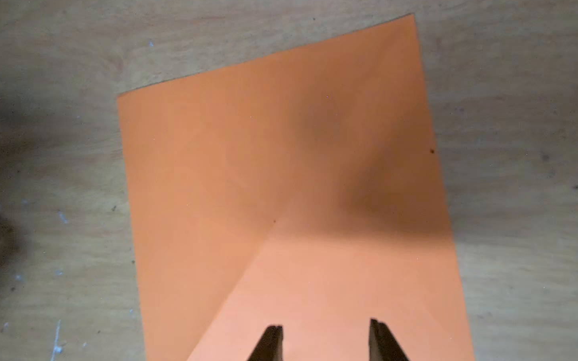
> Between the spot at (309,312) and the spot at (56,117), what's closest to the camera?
The spot at (309,312)
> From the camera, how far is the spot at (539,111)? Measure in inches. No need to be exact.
5 in
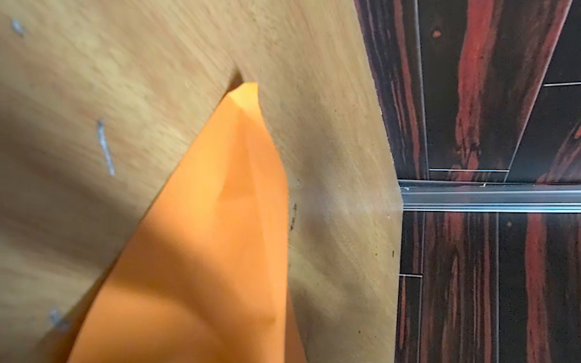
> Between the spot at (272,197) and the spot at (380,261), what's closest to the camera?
The spot at (272,197)
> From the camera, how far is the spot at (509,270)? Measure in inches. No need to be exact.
27 in
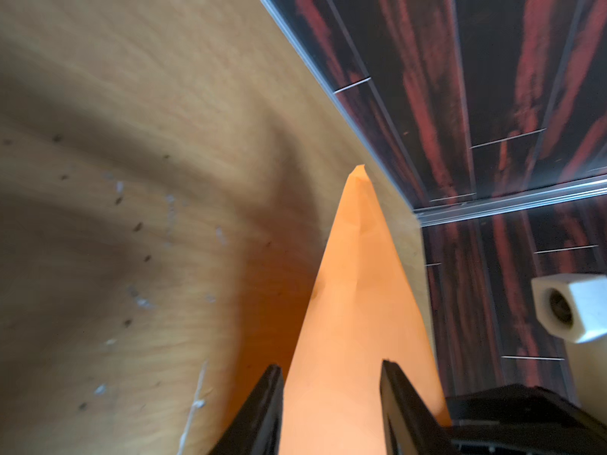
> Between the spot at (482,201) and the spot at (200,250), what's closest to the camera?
The spot at (200,250)
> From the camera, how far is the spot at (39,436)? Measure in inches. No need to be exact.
4 in
